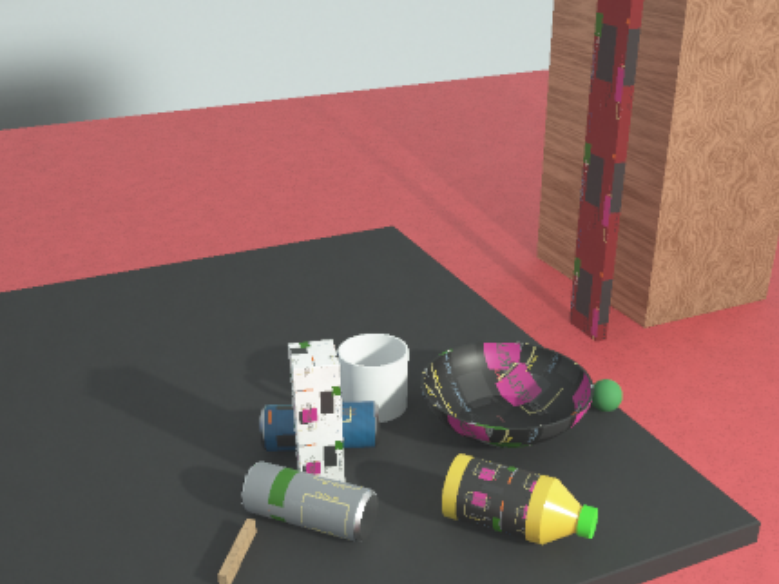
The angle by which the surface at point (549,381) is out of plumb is 43°.
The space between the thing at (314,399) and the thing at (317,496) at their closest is 0.7 cm.
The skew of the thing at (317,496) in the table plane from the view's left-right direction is 23°.
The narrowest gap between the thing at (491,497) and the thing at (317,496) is 6.4 cm.
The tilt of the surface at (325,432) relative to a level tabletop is 90°.
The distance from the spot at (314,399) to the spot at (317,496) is 9.6 cm.
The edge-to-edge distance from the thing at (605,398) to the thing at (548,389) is 2.2 cm.
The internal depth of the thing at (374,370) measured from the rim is 7.4 cm.
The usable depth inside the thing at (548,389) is 5.3 cm.
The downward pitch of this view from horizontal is 25°.
